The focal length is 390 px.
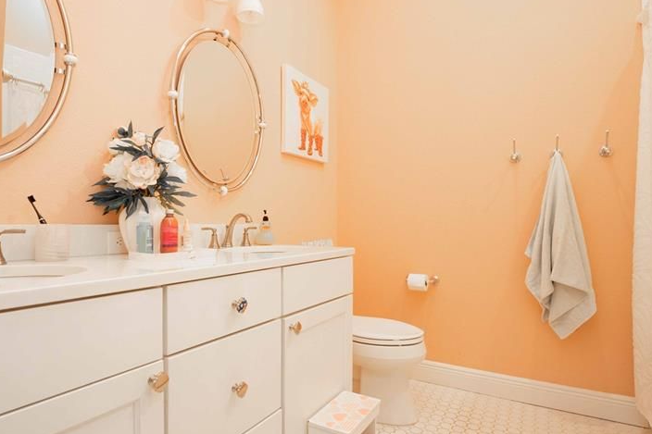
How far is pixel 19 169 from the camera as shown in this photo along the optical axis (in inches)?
40.4

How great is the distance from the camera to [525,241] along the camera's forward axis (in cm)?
217

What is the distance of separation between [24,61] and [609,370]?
269 cm

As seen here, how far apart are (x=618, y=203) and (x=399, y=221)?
1079 mm

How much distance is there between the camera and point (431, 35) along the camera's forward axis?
2.41 meters

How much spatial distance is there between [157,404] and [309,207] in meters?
1.64

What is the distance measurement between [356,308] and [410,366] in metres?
0.82

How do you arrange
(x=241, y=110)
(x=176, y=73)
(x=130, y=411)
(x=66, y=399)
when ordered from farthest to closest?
(x=241, y=110), (x=176, y=73), (x=130, y=411), (x=66, y=399)

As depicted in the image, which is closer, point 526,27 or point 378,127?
point 526,27

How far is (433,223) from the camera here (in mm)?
2392

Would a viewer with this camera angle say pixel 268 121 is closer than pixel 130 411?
No

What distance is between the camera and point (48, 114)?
1086mm

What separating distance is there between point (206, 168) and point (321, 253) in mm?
616

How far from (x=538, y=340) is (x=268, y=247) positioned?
1.53 m

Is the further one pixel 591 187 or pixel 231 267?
pixel 591 187

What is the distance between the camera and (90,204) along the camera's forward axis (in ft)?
3.91

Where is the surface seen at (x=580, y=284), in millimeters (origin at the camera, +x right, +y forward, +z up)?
(1210, 1959, -324)

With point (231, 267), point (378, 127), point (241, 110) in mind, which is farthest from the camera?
point (378, 127)

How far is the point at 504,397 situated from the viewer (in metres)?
2.20

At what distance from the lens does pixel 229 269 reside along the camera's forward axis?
0.99m

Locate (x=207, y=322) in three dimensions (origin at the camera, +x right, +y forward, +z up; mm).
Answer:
(-290, 934, -257)

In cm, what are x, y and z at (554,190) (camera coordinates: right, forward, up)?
(113, 203, 13)

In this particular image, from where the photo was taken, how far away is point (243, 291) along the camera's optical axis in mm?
1054
